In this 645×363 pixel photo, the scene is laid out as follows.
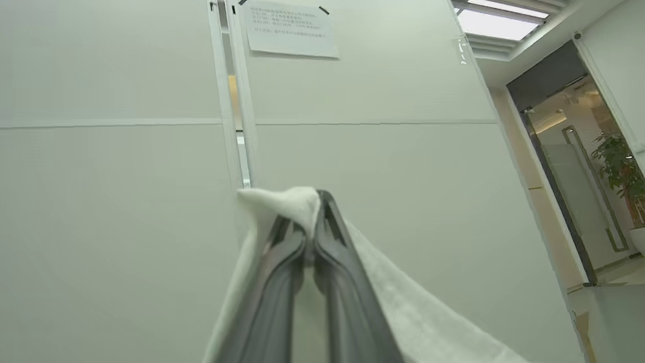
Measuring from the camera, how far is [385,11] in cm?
114.4

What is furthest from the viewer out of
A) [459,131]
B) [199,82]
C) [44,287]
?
[459,131]

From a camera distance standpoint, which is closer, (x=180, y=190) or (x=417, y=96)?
(x=180, y=190)

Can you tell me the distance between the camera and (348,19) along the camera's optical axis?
1.061 m

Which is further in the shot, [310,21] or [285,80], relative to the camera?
[310,21]

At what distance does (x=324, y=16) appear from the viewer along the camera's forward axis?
1020 millimetres

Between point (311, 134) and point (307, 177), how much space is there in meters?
0.130

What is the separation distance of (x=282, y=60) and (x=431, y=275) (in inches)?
29.53

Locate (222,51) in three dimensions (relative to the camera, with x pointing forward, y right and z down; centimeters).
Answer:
(83.8, -27.6, -36.0)

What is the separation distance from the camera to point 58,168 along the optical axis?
60.6 cm

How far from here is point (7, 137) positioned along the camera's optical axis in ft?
1.915

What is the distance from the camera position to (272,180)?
78.2cm

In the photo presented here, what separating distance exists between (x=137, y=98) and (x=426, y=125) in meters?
0.854

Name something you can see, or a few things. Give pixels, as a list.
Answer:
- ceiling panel (499, 21)

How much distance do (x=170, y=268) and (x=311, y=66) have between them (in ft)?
2.243

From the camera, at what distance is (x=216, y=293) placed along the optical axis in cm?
65.6

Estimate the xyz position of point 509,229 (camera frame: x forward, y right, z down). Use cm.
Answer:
(105.0, 61.0, 15.6)

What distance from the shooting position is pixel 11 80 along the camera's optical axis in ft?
2.006
